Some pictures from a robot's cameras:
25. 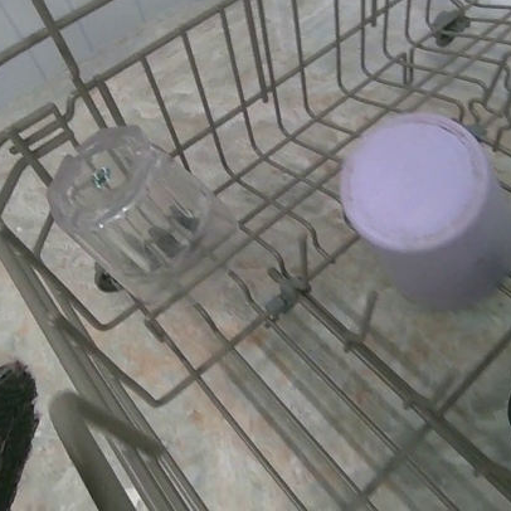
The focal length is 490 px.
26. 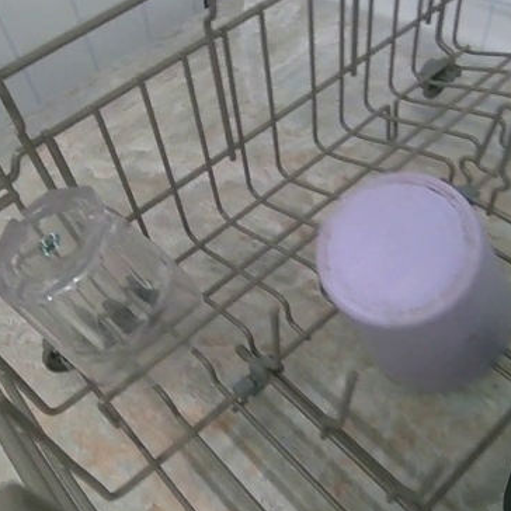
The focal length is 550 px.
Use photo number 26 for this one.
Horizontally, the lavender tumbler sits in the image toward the right.
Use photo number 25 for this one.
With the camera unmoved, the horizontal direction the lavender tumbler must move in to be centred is left.
